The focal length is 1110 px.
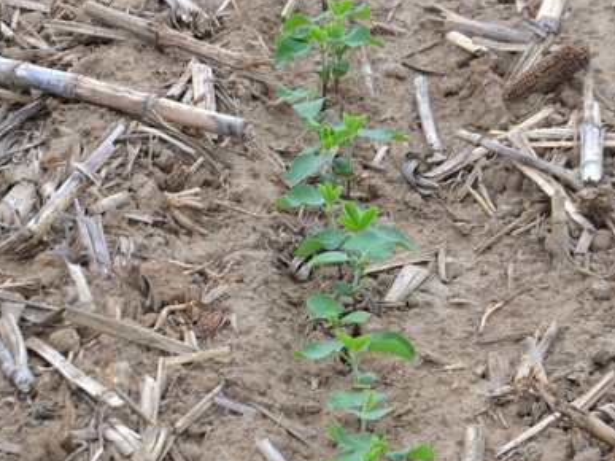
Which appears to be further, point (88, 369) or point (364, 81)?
point (364, 81)

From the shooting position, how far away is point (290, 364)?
3.23m

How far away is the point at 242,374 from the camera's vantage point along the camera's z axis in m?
3.13

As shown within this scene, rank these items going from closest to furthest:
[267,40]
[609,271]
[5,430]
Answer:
[5,430] → [609,271] → [267,40]

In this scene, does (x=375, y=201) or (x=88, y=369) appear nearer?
(x=88, y=369)

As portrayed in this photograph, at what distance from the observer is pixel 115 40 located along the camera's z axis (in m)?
3.96

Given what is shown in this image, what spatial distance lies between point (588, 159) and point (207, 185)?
1.28 metres

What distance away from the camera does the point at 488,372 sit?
3.28m

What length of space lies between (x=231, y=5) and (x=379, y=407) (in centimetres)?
173

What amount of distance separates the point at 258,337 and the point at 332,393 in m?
0.29

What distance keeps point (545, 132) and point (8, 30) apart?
1.93m

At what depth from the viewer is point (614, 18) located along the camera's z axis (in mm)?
4265

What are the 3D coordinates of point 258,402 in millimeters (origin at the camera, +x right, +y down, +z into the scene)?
(-135, 477, 3093)

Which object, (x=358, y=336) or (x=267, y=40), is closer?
(x=358, y=336)

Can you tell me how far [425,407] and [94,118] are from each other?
1.45 metres

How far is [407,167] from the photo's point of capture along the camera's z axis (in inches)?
151

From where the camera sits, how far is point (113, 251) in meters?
3.37

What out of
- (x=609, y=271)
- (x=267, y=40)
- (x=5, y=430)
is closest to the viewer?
(x=5, y=430)

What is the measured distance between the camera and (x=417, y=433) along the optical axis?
10.3ft

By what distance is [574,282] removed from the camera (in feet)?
11.4

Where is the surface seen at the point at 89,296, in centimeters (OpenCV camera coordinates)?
(-62, 19, 323)

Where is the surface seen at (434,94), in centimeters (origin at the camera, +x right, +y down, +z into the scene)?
(47, -50, 411)

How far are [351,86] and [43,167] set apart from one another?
3.86 feet
